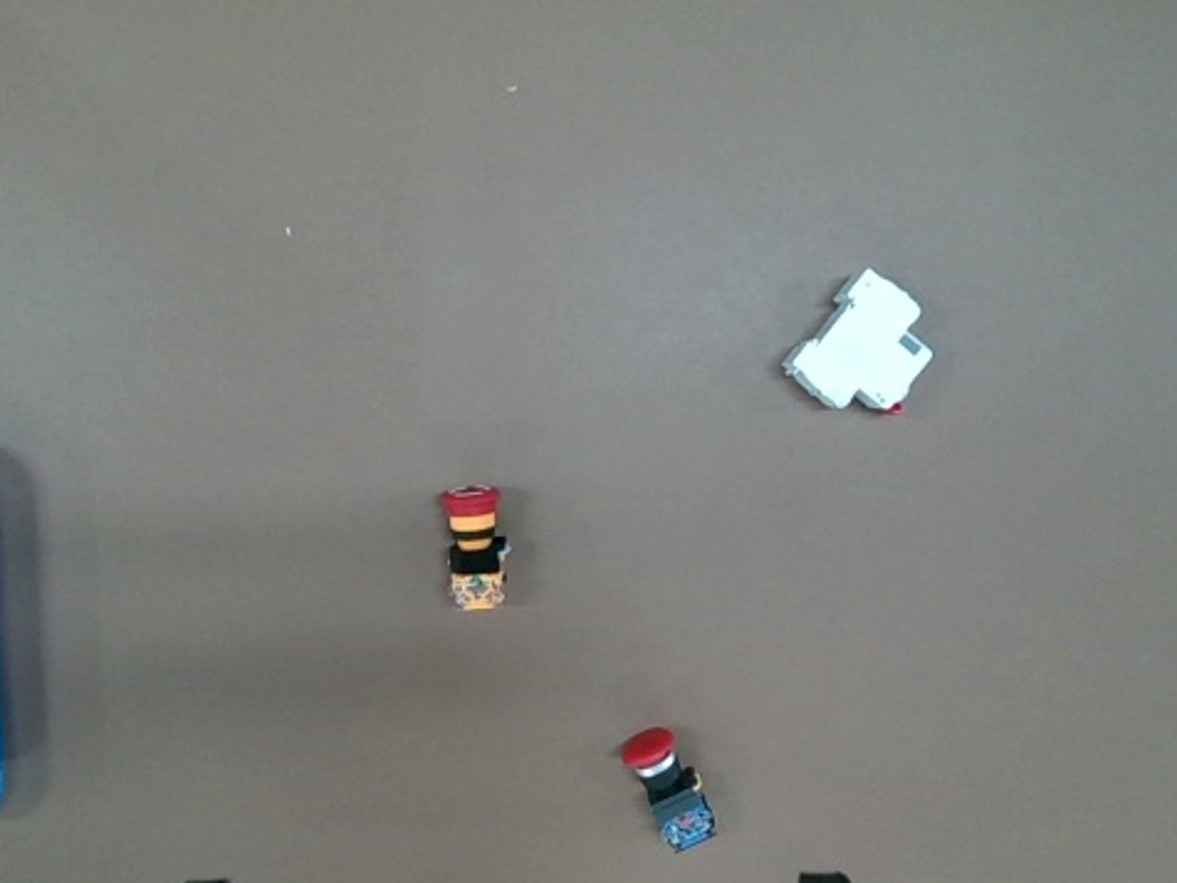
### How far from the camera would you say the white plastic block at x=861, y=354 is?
approximately 0.586 m

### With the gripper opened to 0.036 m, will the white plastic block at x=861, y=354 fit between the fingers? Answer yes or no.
no

